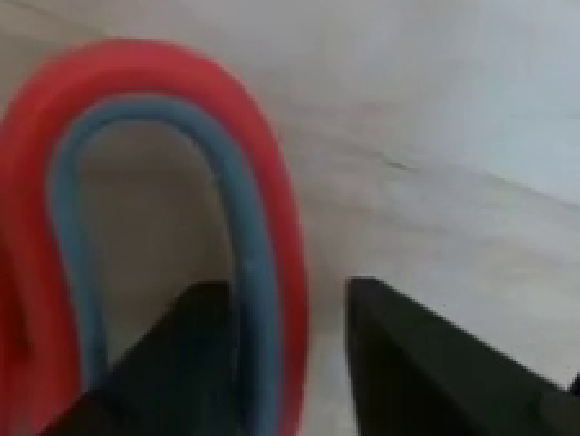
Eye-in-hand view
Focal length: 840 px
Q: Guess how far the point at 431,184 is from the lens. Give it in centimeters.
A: 10.4 cm
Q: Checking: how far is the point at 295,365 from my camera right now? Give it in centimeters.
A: 9.7 cm
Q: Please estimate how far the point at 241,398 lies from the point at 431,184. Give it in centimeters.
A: 3.5 cm
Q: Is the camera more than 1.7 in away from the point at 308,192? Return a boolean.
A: True
